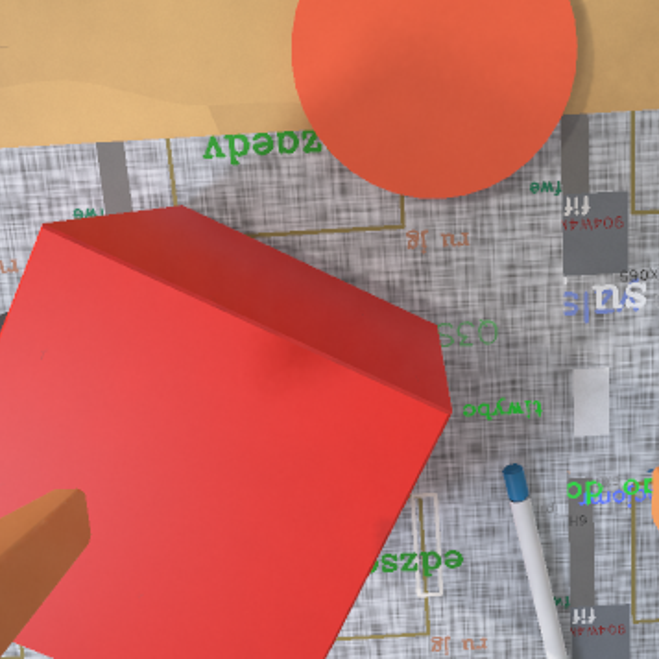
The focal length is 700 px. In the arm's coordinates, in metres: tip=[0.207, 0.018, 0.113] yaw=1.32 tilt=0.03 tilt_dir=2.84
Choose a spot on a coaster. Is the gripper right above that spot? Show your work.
Coaster: pixel (434, 63)
Where the gripper would land: (378, 436)
Gap right in the image ~ 0.020 m
Gap up in the image ~ 0.097 m
Image right, in the arm's axes = (cos(yaw), sin(yaw)) = (cos(1.32), sin(1.32)) = (0.248, 0.969)
Image up, in the arm's axes = (-sin(yaw), cos(yaw)) = (-0.969, 0.248)
Move = gap right * image right + gap up * image up = 0.020 * (0.248, 0.969) + 0.097 * (-0.969, 0.248) = (-0.089, 0.043) m
New position = tip + move = (0.207, 0.018) + (-0.089, 0.043) = (0.118, 0.061) m
Distance to move = sqrt((-0.089)**2 + 0.043**2) = 0.099 m
Lined up (within 0.02 m)? 0.099 >= 0.02, so no
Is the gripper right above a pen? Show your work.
Pen: pixel (534, 562)
Where the gripper would land: (378, 436)
Gap right in the image ~ 0.051 m
Gap up in the image ~ -0.087 m
Image right, in the arm's axes = (cos(yaw), sin(yaw)) = (cos(1.32), sin(1.32)) = (0.248, 0.969)
Image up, in the arm's axes = (-sin(yaw), cos(yaw)) = (-0.969, 0.248)
Move = gap right * image right + gap up * image up = 0.051 * (0.248, 0.969) + (-0.087) * (-0.969, 0.248) = (0.097, 0.028) m
New position = tip + move = (0.207, 0.018) + (0.097, 0.028) = (0.304, 0.046) m
Distance to move = sqrt(0.097**2 + 0.028**2) = 0.101 m
Lined up (within 0.02 m)? 0.101 >= 0.02, so no
